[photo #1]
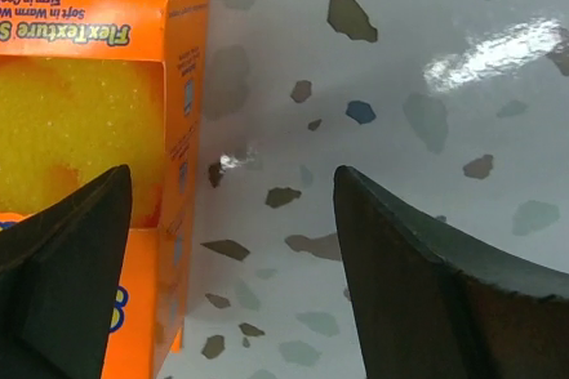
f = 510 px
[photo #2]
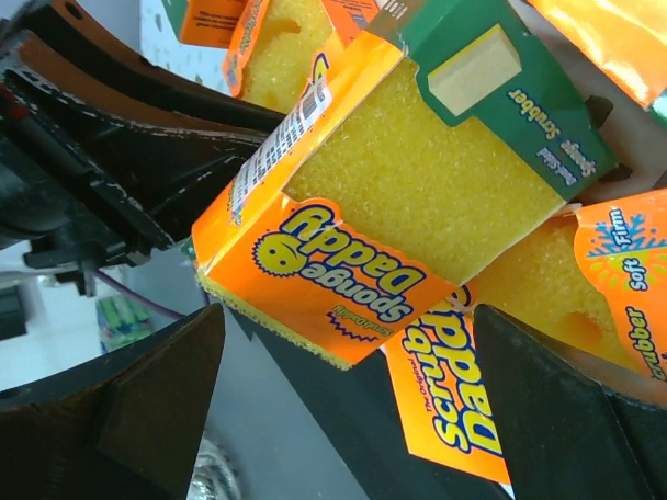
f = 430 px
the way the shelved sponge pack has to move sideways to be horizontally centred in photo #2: left.
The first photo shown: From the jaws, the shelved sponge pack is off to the left as seen in the photo.
